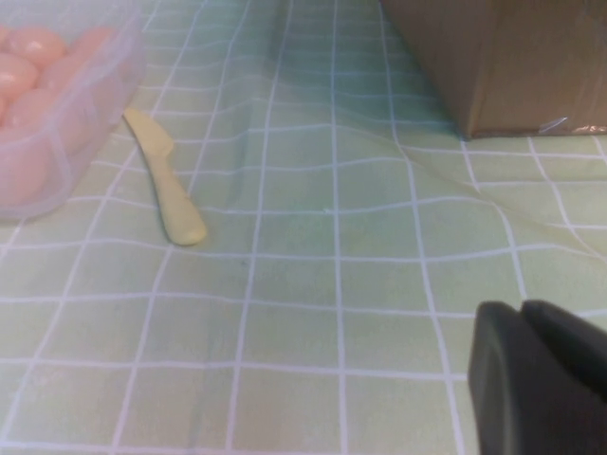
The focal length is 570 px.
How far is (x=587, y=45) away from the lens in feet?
1.192

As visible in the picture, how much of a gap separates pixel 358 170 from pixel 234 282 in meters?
0.121

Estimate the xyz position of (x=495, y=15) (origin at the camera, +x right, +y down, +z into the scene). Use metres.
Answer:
(0.122, -0.134, 0.353)

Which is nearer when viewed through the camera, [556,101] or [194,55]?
[556,101]

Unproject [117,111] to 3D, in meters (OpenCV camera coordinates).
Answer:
(-0.130, -0.089, 0.419)

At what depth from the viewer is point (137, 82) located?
0.462m

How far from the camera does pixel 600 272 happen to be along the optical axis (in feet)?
1.004

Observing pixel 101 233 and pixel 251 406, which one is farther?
pixel 101 233

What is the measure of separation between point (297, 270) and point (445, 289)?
0.079 metres

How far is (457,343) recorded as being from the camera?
0.274m

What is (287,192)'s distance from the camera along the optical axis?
362mm

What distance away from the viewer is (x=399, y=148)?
0.401 m

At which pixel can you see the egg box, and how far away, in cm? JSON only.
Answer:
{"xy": [58, 142], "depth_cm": 33.7}

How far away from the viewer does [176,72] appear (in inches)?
19.34

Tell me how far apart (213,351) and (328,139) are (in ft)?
0.611

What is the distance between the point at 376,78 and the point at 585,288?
10.22 inches

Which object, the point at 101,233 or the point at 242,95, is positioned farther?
the point at 242,95

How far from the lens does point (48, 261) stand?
318 mm
